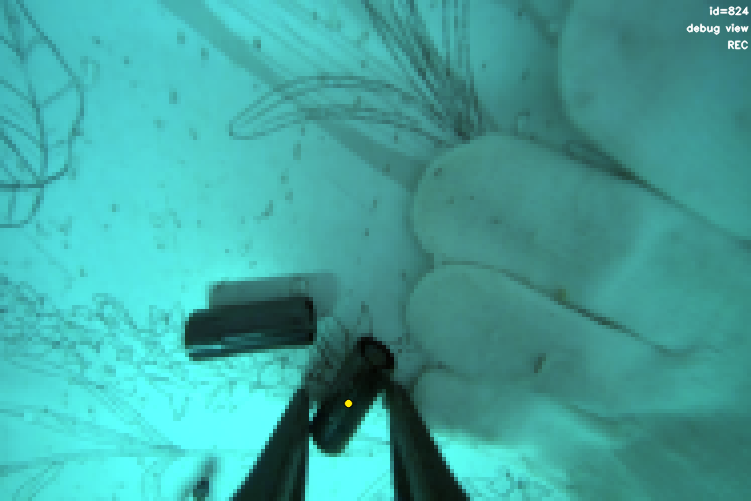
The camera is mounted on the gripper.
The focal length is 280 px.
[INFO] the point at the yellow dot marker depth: 9 cm
